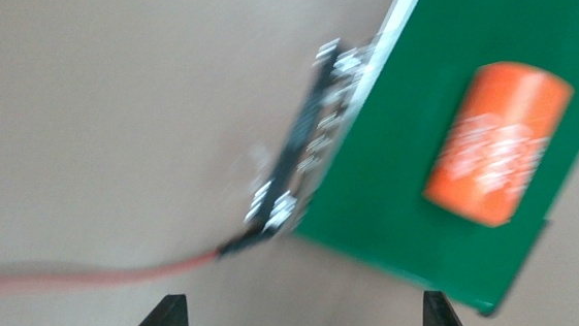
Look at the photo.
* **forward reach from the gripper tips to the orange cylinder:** 6 cm
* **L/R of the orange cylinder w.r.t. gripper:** Right
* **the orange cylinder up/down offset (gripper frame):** Up by 8 cm
